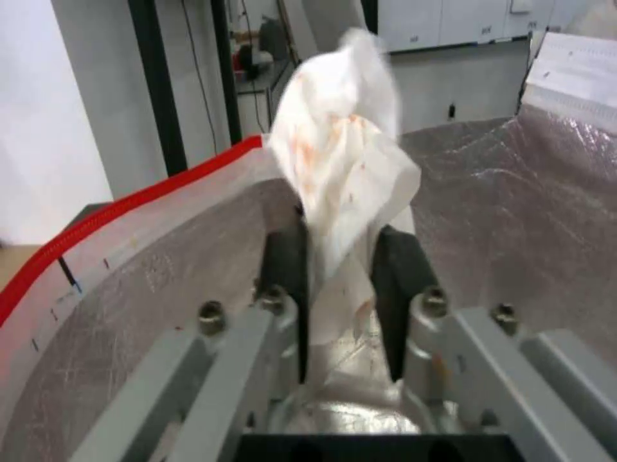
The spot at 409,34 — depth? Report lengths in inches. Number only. 90
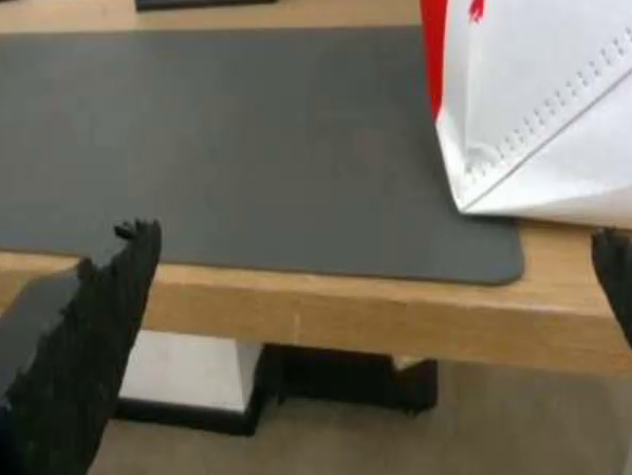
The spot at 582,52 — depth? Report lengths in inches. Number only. 8
